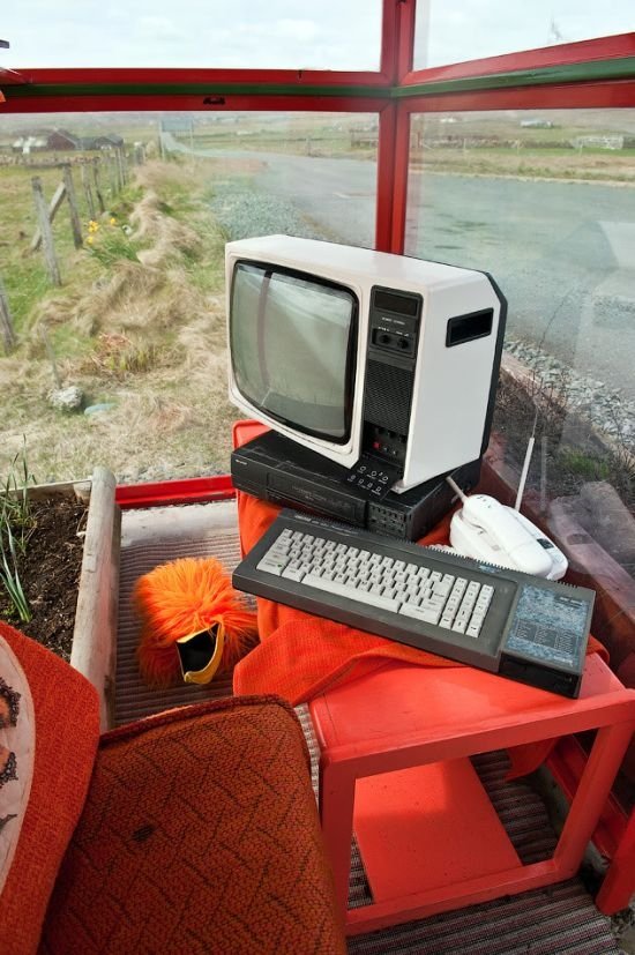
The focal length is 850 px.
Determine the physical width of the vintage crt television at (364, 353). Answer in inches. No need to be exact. 13 inches.
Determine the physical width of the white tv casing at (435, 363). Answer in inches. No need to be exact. 15 inches.
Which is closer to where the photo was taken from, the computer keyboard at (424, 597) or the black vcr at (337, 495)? The computer keyboard.
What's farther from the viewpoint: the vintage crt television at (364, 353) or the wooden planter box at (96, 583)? The wooden planter box.
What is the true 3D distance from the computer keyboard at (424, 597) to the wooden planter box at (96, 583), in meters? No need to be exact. 0.72 meters.
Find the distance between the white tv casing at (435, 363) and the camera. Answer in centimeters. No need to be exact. 127 centimeters.
